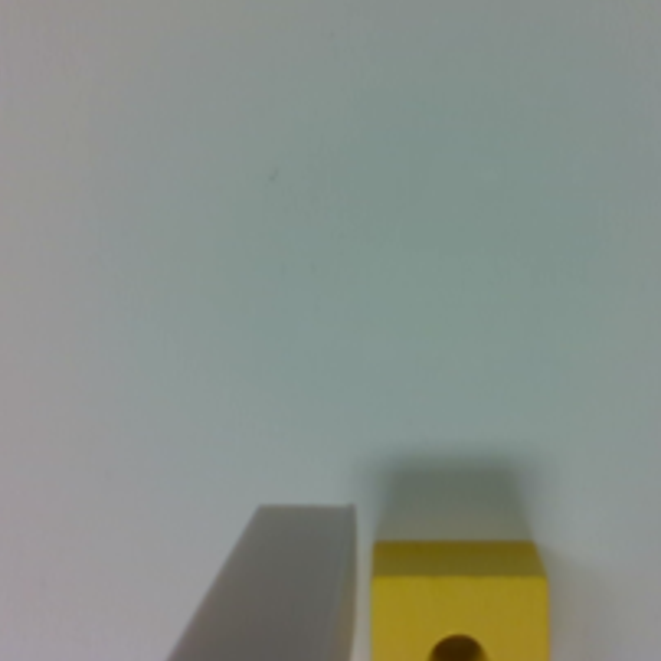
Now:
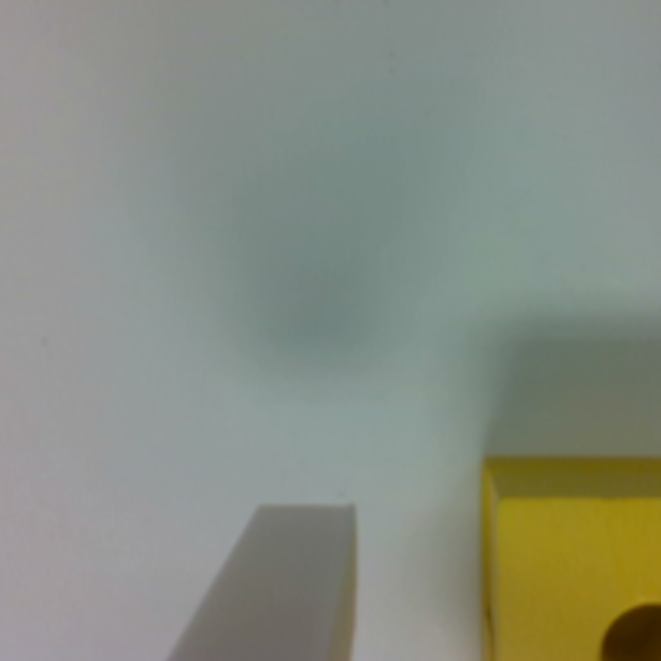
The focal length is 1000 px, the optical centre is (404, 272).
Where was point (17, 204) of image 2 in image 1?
[90, 392]
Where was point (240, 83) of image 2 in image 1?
[225, 318]
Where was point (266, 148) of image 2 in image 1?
[241, 357]
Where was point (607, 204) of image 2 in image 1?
[448, 390]
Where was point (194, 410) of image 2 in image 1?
[198, 516]
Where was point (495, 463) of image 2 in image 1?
[379, 549]
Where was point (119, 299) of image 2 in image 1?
[152, 449]
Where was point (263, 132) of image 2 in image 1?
[239, 347]
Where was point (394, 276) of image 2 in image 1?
[319, 434]
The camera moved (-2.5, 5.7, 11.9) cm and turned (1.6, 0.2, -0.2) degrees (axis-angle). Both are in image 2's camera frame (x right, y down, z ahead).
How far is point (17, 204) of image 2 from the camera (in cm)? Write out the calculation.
In image 1: (90, 392)
Lens distortion: small
Without the rotation = (90, 392) rotated by (-1.6, -0.2, 0.2) degrees = (85, 419)
Shift in y = 419 - 204 = 215 px
Pixels from centre = 419 - 272 = 147 px
Depth = (focal length × move down - pixels from centre × move ahead) / shift = (1000 × 5.7 - 147 × 11.9) / 215 = (5700 - 1749.3) / 215 = 3950.7 / 215 = 18.4 cm
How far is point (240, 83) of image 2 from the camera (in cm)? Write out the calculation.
In image 1: (225, 318)
Lens distortion: small
Without the rotation = (225, 318) rotated by (-1.6, -0.2, 0.2) degrees = (221, 345)
Shift in y = 345 - 83 = 262 px
Pixels from centre = 345 - 272 = 73 px
Depth = (focal length × move down - pixels from centre × move ahead) / shift = (1000 × 5.7 - 73 × 11.9) / 262 = (5700 - 868.7) / 262 = 4831.3 / 262 = 18.4 cm
